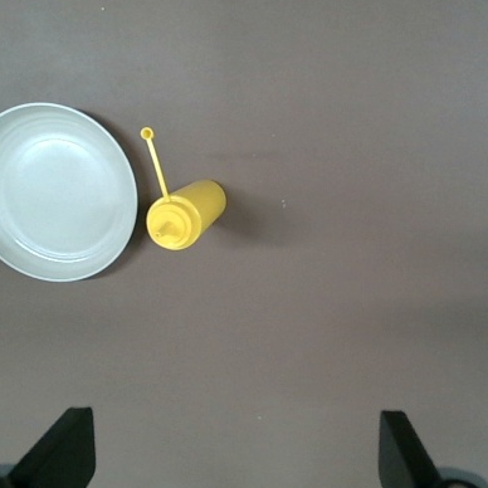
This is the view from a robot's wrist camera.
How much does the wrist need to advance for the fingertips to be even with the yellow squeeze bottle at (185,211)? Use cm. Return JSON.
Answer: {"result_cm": 25}
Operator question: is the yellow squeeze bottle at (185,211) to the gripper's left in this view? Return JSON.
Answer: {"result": true}
